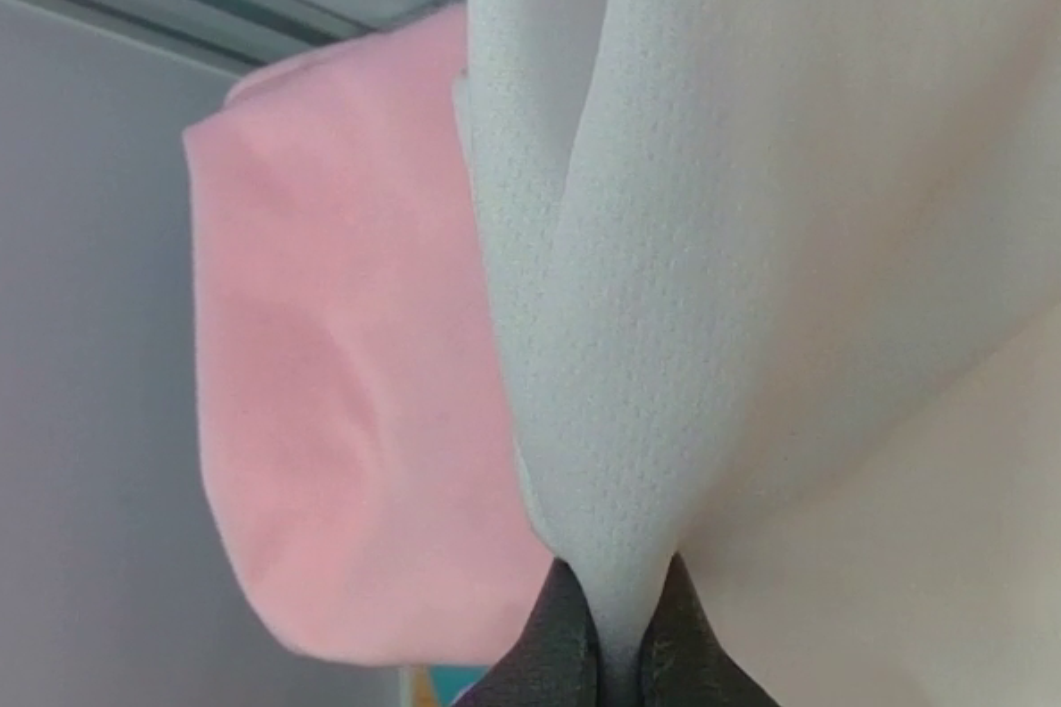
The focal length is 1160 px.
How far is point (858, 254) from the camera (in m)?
0.14
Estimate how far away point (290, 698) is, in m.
0.49
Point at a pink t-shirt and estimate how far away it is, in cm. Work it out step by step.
Pixel: (347, 384)
Edges: (304, 56), (399, 662)
Apparent span = √((399 − 304)² + (662 − 56)²) = 613 px
Physical span ≈ 19.7 cm
Depth = focal length × physical span ÷ apparent span = 1160 × 19.7 ÷ 613 = 37.3 cm
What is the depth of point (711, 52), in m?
0.12
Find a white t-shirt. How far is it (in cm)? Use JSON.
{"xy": [976, 302], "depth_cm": 16.1}
